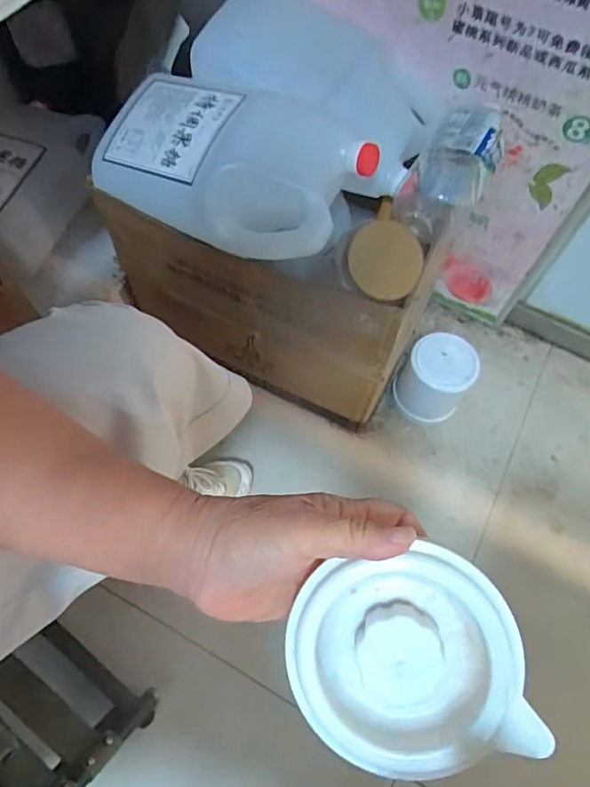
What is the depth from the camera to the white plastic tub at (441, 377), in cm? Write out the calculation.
Edges: (462, 338), (407, 416)
Real size across the view ~ 16.7 cm
Apparent size = sqrt((462 - 407)**2 + (416 - 338)**2) = 95 px
Focal length ~ 510 px
Distance from the camera = focal length * real size / apparent size = 510 * 16.7 / 95 = 89.7 cm
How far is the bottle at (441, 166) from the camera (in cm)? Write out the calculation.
Edges: (499, 109), (416, 236)
Real size across the view ~ 19.5 cm
Apparent size = sqrt((499 - 416)**2 + (236 - 109)**2) = 152 px
Distance from the camera = focal length * real size / apparent size = 510 * 19.5 / 152 = 65.4 cm
